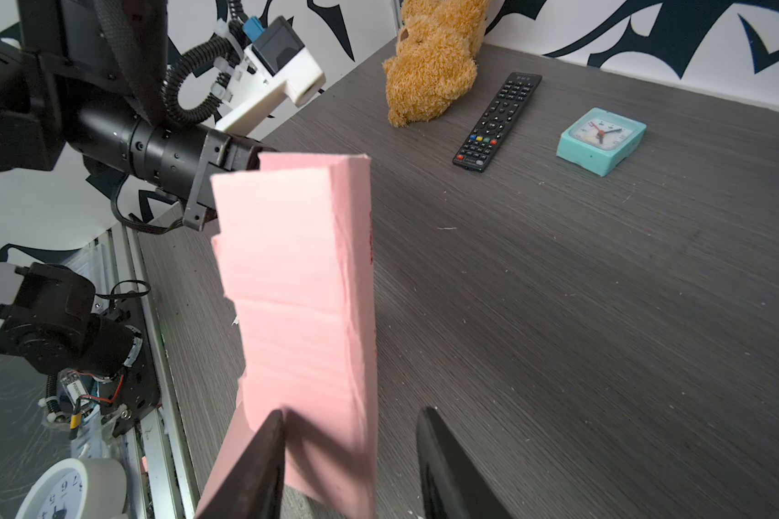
After a quarter turn to the left, which edge would the metal bar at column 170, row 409 be closer to, the bottom or top? Answer: Bottom
If the two objects were actually the same size, which would look bigger in the image, the metal bar or the pink die-cut paper box blank? Answer: The pink die-cut paper box blank
If a strip of tape covers one side edge of the picture far enough to hide the pink die-cut paper box blank but not the metal bar, which edge is it on: right or left? Answer: Right
Which of the pink die-cut paper box blank or the metal bar could a straight wire from the camera reach using the shorter length? Answer: The pink die-cut paper box blank
